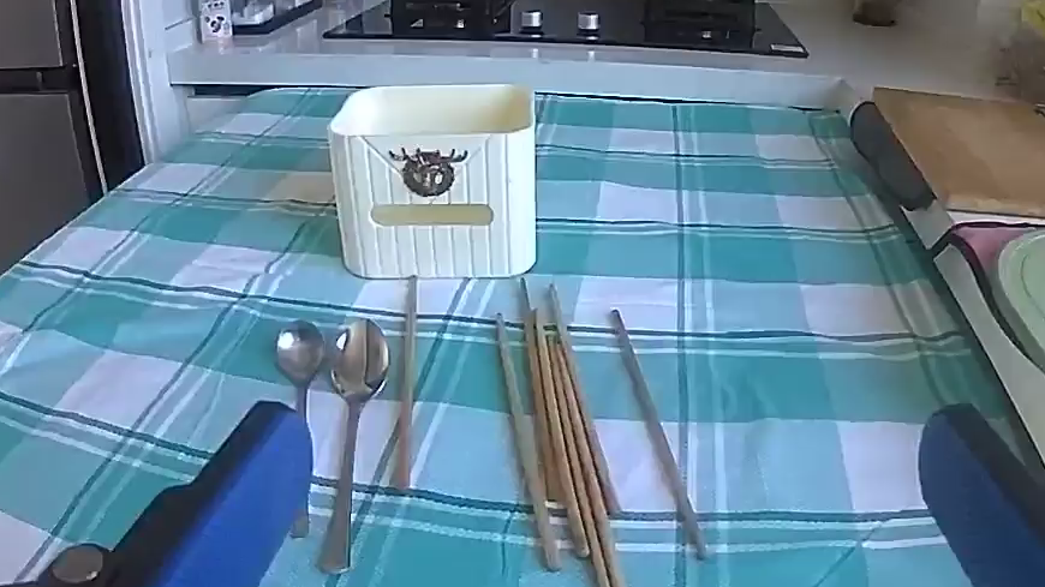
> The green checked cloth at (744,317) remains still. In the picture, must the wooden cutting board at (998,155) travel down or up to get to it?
down
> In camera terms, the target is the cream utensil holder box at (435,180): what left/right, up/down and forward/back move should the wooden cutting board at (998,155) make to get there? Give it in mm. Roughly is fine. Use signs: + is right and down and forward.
-525, +27, -121
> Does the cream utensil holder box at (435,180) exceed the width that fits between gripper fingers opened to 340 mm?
no
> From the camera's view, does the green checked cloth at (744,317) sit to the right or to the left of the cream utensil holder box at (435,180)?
right
